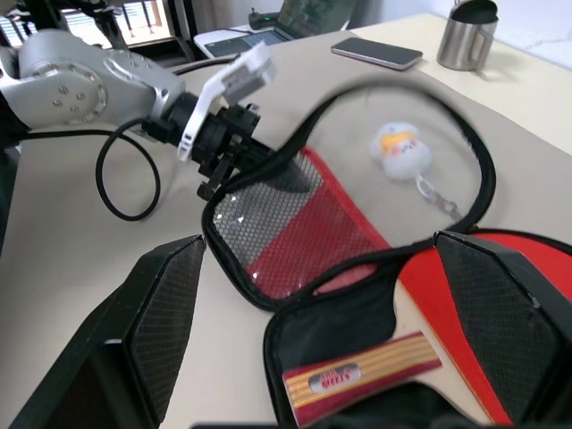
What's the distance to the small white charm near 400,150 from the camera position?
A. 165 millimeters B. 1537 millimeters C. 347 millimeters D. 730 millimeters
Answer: C
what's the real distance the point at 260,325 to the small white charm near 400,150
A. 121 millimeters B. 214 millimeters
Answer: B
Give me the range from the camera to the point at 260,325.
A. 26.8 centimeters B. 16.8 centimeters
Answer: A
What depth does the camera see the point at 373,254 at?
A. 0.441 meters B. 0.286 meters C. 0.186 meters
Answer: B
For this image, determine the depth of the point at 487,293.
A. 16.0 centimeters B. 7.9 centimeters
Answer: B
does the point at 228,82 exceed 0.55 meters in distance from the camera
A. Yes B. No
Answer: B
